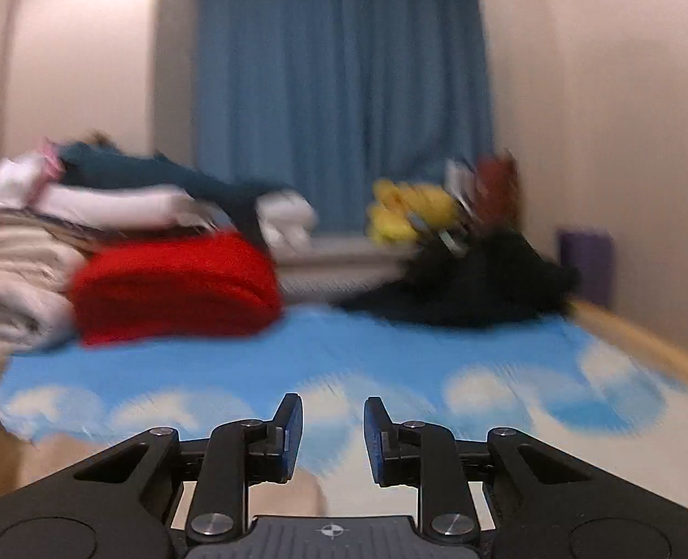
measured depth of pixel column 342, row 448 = 55.5 cm.
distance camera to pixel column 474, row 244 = 113.5 cm.
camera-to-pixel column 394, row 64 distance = 212.1 cm.
